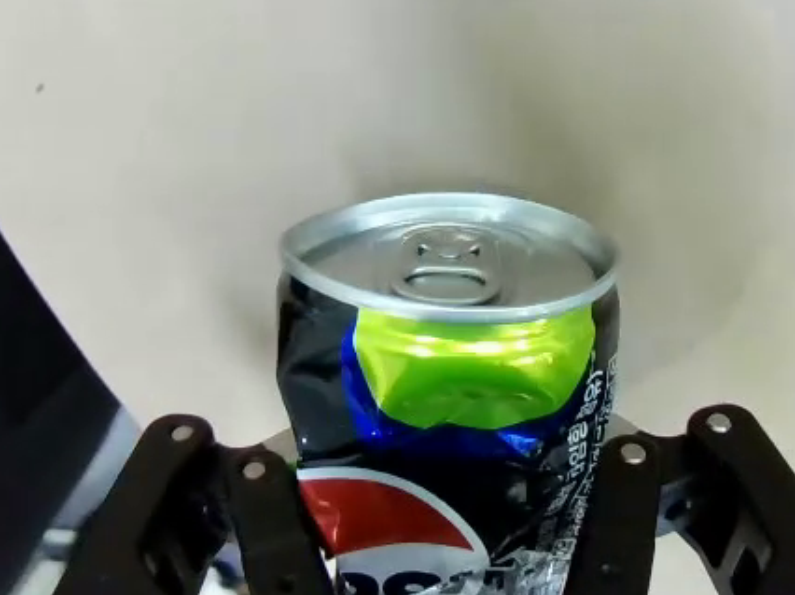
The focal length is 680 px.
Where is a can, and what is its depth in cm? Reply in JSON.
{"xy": [450, 319], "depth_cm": 9.3}
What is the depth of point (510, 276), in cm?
10.5
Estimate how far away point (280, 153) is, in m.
0.15
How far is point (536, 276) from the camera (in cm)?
10.5
